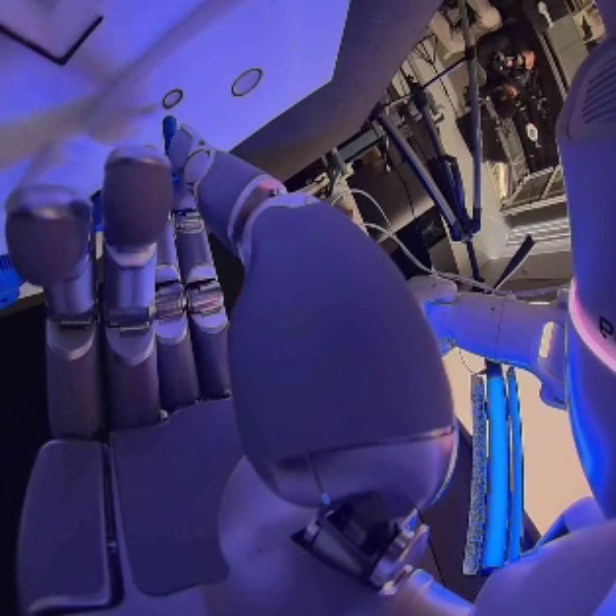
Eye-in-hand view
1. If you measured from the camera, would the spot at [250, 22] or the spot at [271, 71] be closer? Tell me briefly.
The spot at [250, 22] is closer to the camera.
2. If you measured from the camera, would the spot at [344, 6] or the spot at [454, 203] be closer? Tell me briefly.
The spot at [344, 6] is closer to the camera.
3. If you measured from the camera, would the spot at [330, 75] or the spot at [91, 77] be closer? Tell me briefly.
The spot at [91, 77] is closer to the camera.
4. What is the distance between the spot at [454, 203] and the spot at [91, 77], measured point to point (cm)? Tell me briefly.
About 77.6cm, straight-line.
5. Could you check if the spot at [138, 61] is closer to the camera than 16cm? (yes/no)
yes
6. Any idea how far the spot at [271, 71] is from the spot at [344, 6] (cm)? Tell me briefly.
Just about 6.3cm.
